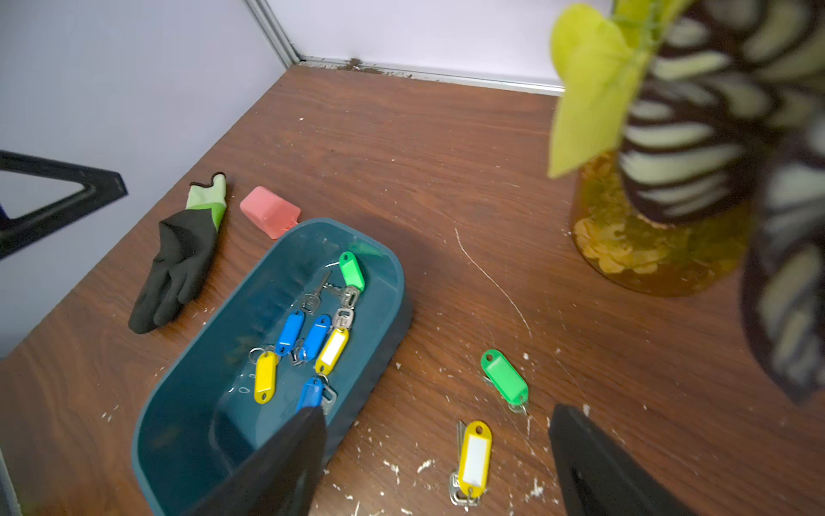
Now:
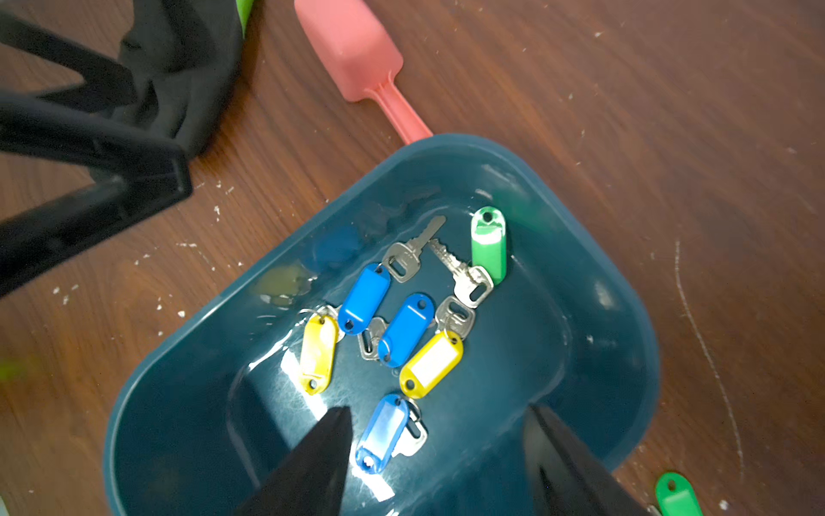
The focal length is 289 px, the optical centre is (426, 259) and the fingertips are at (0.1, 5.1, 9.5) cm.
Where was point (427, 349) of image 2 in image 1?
[328, 343]
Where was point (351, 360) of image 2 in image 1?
[285, 371]
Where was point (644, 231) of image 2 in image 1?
[438, 232]
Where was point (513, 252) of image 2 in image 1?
[367, 270]
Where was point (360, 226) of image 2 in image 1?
[277, 289]
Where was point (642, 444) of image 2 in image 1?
[466, 342]
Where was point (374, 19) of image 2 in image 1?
[276, 196]
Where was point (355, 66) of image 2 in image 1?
[272, 220]
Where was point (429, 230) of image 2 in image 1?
[322, 280]
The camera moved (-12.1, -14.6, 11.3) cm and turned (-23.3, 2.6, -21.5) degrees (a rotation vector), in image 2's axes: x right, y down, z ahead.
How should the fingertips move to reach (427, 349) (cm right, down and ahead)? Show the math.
Match in image 1: (328, 343)
Lens distortion: small
Without the rotation = (328, 343) rotated by (23.3, -2.6, 21.5) degrees = (312, 182)
Shift in y = 182 - 349 = -167 px
Pixels from centre = 182 - 259 = -77 px
Depth = (focal length · move down - pixels from centre · move ahead) / shift = (289 · (-14.6) - (-77) · 11.3) / (-167) = (-4219.4 - (-870.1)) / (-167) = -3349.3 / (-167) = 20.1 cm
Right of the camera ≈ 0.1 cm
Down from the camera ≈ 5.8 cm
From the fingertips = (right, down, depth) - fingertips = (0.1, 5.8, 20.1) - (0.1, 5.1, 9.5) = (0.0, 0.7, 10.6) cm
If I closed now, would that point be between the fingertips? no
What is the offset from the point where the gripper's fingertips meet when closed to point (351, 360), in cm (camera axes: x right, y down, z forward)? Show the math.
Match in image 1: (285, 371)
Lens distortion: small
Without the rotation = (285, 371) rotated by (23.3, -2.6, 21.5) degrees = (264, 192)
Shift in y = 192 - 360 = -168 px
Pixels from centre = 192 - 259 = -67 px
Depth = (focal length · move down - pixels from centre · move ahead) / shift = (289 · (-14.6) - (-67) · 11.3) / (-168) = (-4219.4 - (-757.1)) / (-168) = -3462.3 / (-168) = 20.6 cm
Right of the camera ≈ -5.4 cm
Down from the camera ≈ 6.7 cm
From the fingertips = (right, down, depth) - fingertips = (-5.4, 6.7, 20.6) - (0.1, 5.1, 9.5) = (-5.5, 1.6, 11.1) cm
If I closed now, would that point be between the fingertips? no
